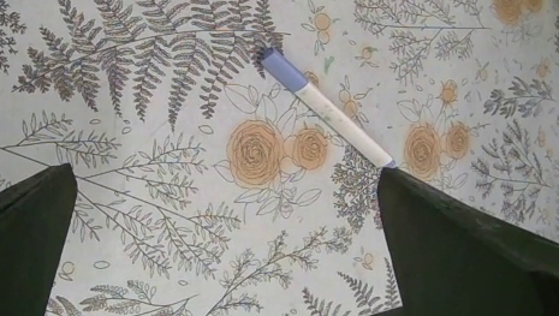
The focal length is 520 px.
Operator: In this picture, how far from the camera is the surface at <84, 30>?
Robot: The estimated depth of the surface at <84, 30> from the camera is 0.245 m.
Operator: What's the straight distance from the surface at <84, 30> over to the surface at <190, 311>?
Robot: distance from the surface at <84, 30> to the surface at <190, 311> is roughly 0.159 m
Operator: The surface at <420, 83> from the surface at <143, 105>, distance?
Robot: Measured in 3D, the distance from the surface at <420, 83> to the surface at <143, 105> is 0.217 m.
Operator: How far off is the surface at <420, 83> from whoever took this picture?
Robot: The surface at <420, 83> appears at a camera distance of 0.390 m.
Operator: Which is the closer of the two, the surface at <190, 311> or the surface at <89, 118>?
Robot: Of the surface at <89, 118> and the surface at <190, 311>, the one nearer the lens is the surface at <89, 118>.
